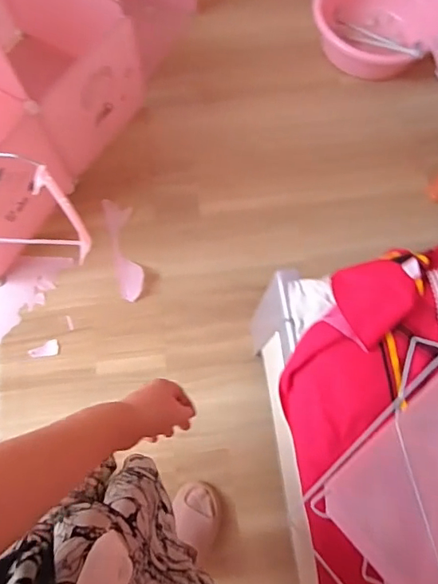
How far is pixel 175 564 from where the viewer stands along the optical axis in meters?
0.600

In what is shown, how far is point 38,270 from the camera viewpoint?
1.323 meters

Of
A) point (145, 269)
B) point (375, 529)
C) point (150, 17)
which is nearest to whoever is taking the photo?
point (375, 529)

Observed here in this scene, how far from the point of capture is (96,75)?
122.0 cm

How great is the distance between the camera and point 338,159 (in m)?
1.593

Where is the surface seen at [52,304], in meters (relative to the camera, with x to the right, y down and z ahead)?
(-0.457, 0.030, 1.309)

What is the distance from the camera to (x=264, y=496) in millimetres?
1208

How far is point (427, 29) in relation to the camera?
152.3 cm

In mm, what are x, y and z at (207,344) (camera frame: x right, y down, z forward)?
(-34, 136, 1313)

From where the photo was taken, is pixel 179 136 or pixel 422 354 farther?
pixel 179 136

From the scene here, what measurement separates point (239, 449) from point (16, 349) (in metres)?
0.631

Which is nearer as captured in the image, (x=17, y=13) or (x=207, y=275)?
(x=207, y=275)

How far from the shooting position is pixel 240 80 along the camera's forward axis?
5.228ft

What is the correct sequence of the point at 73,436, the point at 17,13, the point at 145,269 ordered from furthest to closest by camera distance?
the point at 17,13 → the point at 145,269 → the point at 73,436

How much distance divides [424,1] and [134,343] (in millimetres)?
1402

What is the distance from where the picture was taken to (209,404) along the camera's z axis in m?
1.285

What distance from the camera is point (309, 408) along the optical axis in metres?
0.791

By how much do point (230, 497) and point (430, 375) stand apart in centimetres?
65.9

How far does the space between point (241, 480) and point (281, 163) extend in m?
1.016

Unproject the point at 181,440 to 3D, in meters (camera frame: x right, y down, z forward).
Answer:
(-0.098, 0.374, 1.264)

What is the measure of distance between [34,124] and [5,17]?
28.88 inches

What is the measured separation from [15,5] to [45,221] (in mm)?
789

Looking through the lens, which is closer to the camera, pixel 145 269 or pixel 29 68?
pixel 145 269
